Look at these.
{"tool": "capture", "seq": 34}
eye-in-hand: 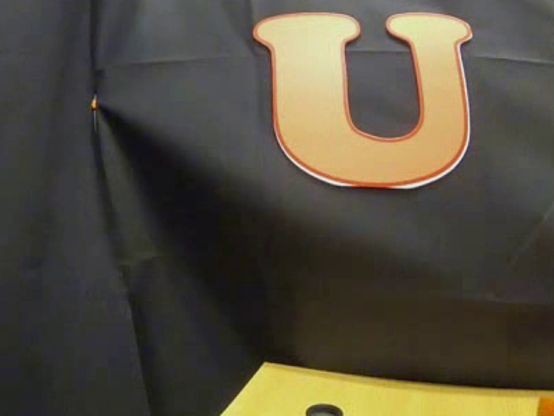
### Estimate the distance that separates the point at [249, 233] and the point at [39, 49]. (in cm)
The distance from the point at [249, 233] to the point at [39, 49] is 49.3 cm.

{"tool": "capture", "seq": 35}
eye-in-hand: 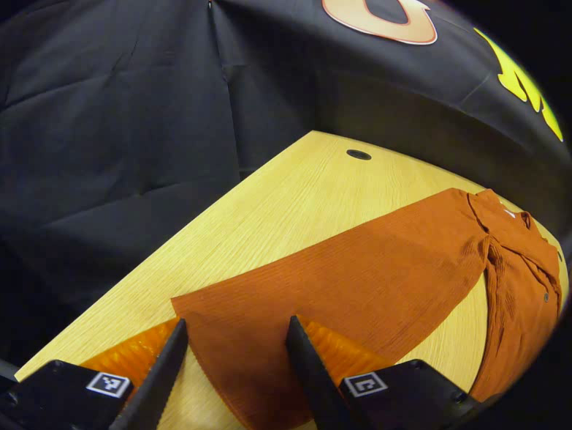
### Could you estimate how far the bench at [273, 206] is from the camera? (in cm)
The distance from the camera to the bench at [273, 206] is 26.8 cm.

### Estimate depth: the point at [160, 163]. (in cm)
Looking through the camera, the point at [160, 163] is about 50.4 cm away.

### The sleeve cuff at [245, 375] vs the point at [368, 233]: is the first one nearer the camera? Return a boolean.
true

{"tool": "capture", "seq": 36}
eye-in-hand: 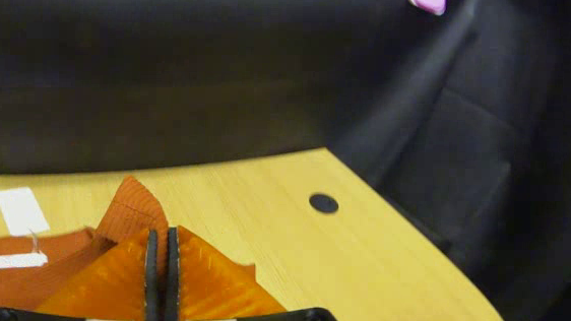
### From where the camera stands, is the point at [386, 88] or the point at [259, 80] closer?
Comparing the point at [386, 88] and the point at [259, 80], the smaller distance from the camera belongs to the point at [259, 80].

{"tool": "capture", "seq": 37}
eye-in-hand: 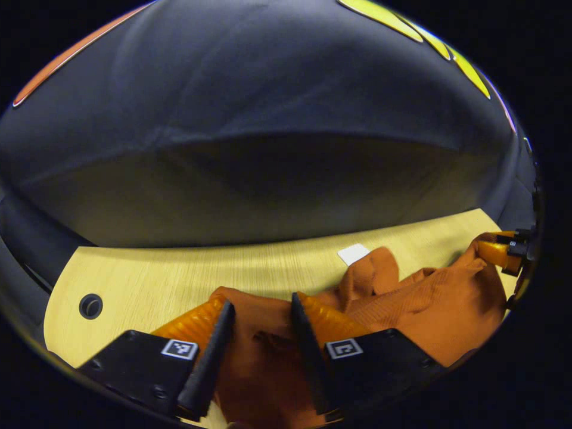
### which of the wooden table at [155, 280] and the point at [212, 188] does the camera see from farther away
When the wooden table at [155, 280] and the point at [212, 188] are compared by camera distance, the farther is the wooden table at [155, 280].

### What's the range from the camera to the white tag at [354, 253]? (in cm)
Along the camera's viewing axis, the white tag at [354, 253] is 30.1 cm out.

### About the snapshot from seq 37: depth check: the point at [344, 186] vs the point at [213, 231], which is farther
From the camera's viewpoint, the farther of the point at [344, 186] and the point at [213, 231] is the point at [213, 231].

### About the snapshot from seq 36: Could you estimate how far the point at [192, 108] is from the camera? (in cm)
Relative to the camera, the point at [192, 108] sits at a depth of 35.5 cm.

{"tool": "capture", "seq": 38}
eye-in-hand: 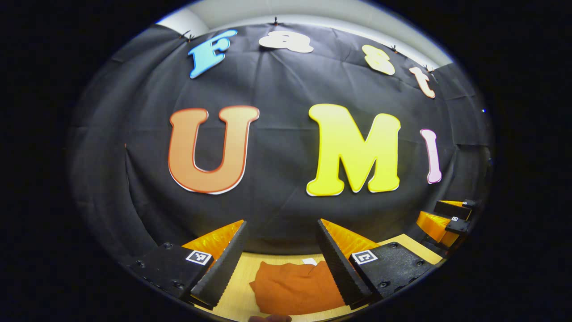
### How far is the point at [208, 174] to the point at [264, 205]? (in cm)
The vector from the point at [208, 174] to the point at [264, 205] has a length of 19.3 cm.

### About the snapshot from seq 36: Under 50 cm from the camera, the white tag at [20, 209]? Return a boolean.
true

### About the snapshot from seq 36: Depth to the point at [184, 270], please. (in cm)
The scene depth at the point at [184, 270] is 10.7 cm.

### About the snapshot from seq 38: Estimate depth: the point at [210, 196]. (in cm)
The range from the camera to the point at [210, 196] is 37.9 cm.

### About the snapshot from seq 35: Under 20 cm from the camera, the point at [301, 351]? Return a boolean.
true

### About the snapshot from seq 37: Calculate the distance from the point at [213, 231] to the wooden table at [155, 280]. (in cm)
From the point at [213, 231] to the wooden table at [155, 280] it is 14.2 cm.

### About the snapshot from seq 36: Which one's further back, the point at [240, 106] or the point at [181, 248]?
Of the point at [240, 106] and the point at [181, 248], the one sitting further away is the point at [240, 106].

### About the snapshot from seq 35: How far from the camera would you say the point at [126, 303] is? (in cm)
The point at [126, 303] appears at a camera distance of 13.5 cm.

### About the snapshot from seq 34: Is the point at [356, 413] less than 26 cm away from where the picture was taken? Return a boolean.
false

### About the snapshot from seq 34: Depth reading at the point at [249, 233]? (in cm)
The picture puts the point at [249, 233] at a depth of 68.4 cm.

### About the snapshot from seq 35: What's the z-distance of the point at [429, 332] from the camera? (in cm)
The range from the camera to the point at [429, 332] is 14.1 cm.

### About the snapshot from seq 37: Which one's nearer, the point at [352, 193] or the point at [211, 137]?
Comparing how far the point at [352, 193] and the point at [211, 137] are from the camera, the nearer is the point at [211, 137].

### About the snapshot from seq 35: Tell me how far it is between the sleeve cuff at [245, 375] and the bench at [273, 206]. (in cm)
The estimated distance from the bench at [273, 206] to the sleeve cuff at [245, 375] is 20.0 cm.

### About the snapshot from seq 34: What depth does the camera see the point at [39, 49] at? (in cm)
The camera is separated from the point at [39, 49] by 62.0 cm.

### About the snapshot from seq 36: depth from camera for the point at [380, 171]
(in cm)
Looking through the camera, the point at [380, 171] is about 80.2 cm away.

